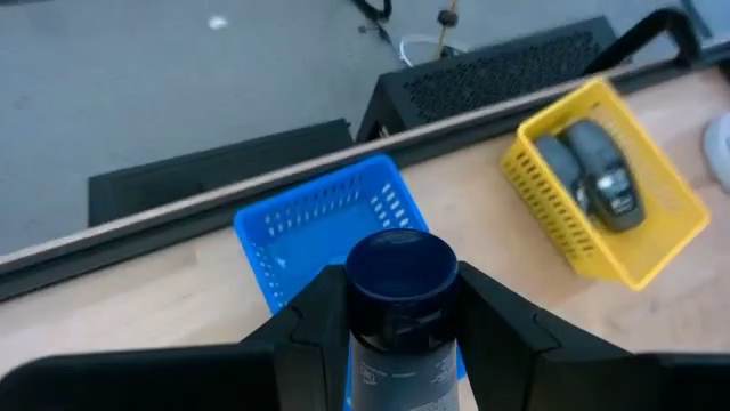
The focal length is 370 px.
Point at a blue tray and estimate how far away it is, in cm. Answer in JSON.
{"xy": [298, 233], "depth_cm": 28.3}
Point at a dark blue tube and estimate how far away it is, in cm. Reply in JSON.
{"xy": [399, 303], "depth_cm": 8.0}
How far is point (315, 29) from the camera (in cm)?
133.9
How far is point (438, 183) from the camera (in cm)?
32.7
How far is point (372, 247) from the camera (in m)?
0.097
